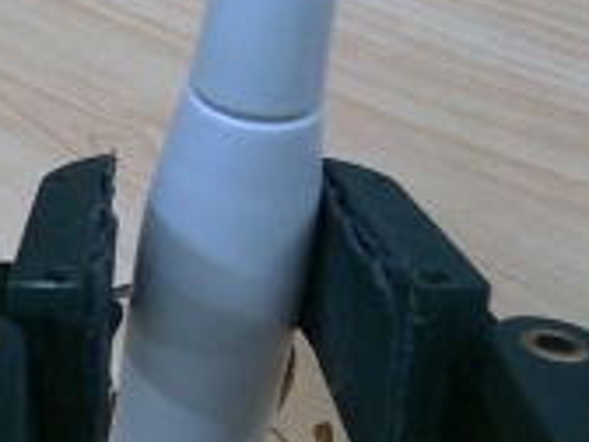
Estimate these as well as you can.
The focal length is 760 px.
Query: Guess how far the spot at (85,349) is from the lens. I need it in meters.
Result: 0.07 metres.
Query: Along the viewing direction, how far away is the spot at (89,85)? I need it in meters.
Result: 0.27 metres.
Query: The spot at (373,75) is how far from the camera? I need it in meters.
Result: 0.28 metres.
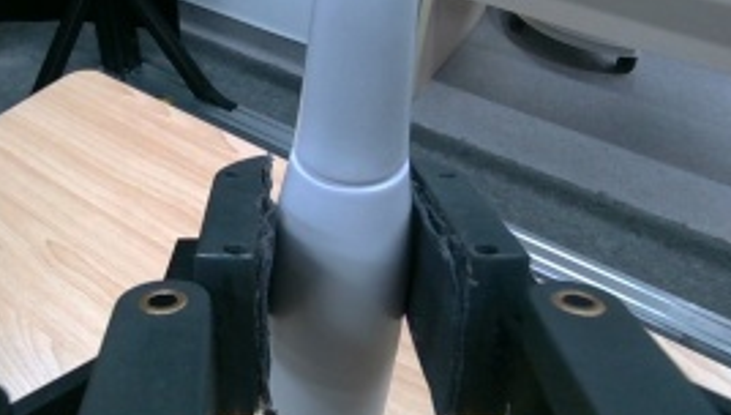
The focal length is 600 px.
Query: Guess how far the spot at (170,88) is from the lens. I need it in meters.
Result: 1.49 metres.
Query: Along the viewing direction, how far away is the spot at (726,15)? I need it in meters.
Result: 1.15 metres.
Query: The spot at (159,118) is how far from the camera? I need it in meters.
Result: 0.53 metres.
